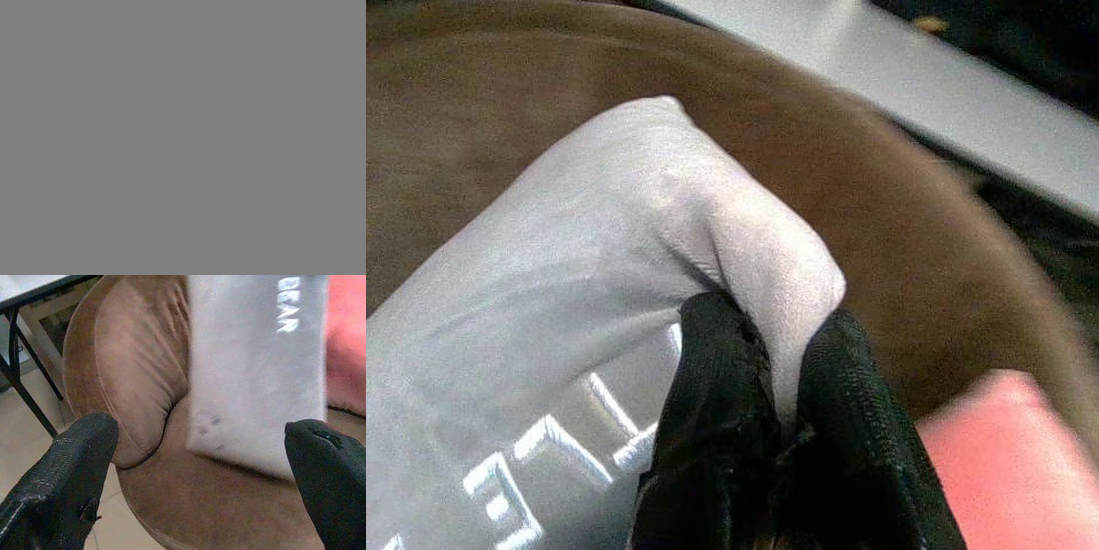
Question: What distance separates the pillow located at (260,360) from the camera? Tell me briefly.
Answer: Looking through the camera, the pillow located at (260,360) is about 350 millimeters away.

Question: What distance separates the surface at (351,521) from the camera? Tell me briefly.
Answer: Looking through the camera, the surface at (351,521) is about 69 millimeters away.

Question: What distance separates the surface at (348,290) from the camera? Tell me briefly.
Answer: Looking through the camera, the surface at (348,290) is about 513 millimeters away.

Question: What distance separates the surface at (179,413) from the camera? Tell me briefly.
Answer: Looking through the camera, the surface at (179,413) is about 708 millimeters away.

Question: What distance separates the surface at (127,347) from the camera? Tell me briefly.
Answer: Looking through the camera, the surface at (127,347) is about 580 millimeters away.

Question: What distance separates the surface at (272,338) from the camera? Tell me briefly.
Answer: Looking through the camera, the surface at (272,338) is about 338 millimeters away.

